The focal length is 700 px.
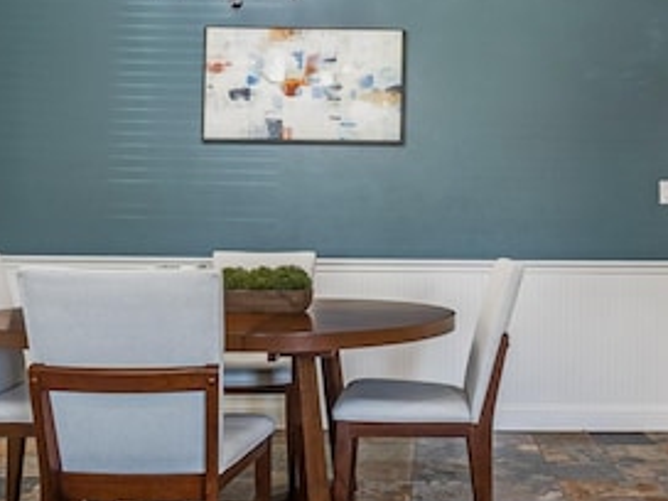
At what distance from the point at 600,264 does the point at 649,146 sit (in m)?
0.65

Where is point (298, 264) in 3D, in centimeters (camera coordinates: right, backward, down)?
(-13, -305, 5)

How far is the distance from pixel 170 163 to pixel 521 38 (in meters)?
1.88

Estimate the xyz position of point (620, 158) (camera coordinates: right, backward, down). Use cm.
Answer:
(145, -335, -47)

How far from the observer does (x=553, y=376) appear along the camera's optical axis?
11.3ft

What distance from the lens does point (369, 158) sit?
355cm

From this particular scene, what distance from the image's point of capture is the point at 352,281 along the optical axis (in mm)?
3561

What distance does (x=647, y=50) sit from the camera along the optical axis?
3.32m

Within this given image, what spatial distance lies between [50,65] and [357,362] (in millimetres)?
2144

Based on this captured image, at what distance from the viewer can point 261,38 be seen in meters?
3.62

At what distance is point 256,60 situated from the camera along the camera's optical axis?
11.9ft

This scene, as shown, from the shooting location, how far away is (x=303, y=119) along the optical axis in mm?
3589

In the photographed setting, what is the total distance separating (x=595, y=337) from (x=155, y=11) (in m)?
2.76

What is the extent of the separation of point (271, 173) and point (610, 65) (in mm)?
1800

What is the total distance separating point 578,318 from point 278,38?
6.75 ft

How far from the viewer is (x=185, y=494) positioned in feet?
5.48

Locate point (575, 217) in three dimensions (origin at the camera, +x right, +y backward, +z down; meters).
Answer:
(1.23, -3.39, -0.17)

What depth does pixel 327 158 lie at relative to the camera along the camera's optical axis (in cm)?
359
